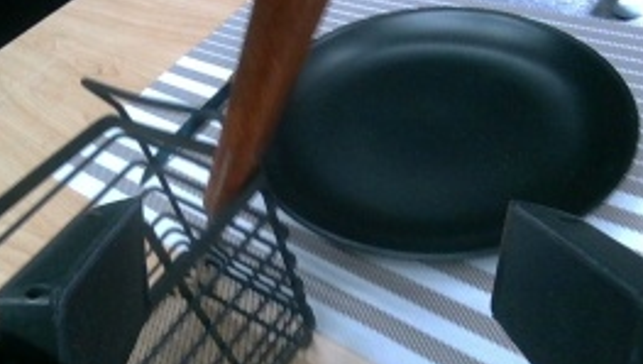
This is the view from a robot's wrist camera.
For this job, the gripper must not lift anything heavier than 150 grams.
Input: Pick the farther one: the spot at (289,23) or the spot at (172,25).
Output: spot at (172,25)
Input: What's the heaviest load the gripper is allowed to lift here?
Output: The gripper may lift at most 150 grams.
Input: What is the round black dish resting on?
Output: A striped mat on a wooden surface
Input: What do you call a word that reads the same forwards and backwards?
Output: A word that reads the same in both directions is called a palindrome.
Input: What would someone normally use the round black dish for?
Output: Serving food
Input: Work out how much farther the spot at (460,111) lies from the camera than the spot at (314,348) does. Measure in inches. Just the number.
Output: 3.3
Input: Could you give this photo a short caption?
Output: A black plate on a striped mat beside a black wire basket, seen between two gripper fingers.
Input: In terms of distance to the camera, which is greater: the wooden handle located at (272,64) or the plate located at (487,116)?
Output: plate
